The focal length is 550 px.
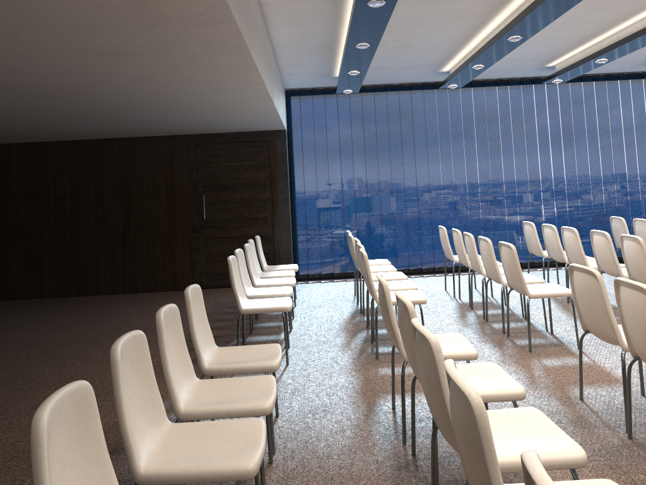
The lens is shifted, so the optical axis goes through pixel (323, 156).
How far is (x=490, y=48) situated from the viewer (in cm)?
618

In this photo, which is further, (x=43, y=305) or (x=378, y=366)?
(x=43, y=305)

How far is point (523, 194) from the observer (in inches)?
358

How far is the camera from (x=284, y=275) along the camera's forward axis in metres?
6.54

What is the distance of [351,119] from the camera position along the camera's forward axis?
29.9 ft

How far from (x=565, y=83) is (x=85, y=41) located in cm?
799

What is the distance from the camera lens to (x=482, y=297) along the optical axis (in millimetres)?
5859

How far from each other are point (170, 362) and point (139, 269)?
6.40 meters

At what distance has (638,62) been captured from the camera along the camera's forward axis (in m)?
8.49

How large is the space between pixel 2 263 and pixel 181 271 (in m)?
2.80

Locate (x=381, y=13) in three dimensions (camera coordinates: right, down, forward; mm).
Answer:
(506, -1228, 4739)

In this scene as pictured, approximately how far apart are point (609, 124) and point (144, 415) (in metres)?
9.03

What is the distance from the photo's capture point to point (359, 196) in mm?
9051

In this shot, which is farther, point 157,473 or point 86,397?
point 157,473

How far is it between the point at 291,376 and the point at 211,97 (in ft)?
9.38

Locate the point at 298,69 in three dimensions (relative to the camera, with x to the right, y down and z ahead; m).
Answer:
(-0.34, -1.22, 7.71)

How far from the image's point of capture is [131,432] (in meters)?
2.02

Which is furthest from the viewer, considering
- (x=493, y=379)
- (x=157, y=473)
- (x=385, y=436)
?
(x=385, y=436)

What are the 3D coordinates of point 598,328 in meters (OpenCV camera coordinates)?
(1.63, 1.01, 3.28)

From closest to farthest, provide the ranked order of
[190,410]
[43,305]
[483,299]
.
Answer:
[190,410] < [483,299] < [43,305]

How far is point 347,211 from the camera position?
9033mm

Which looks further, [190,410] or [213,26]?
[213,26]

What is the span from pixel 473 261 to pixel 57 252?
6410 millimetres
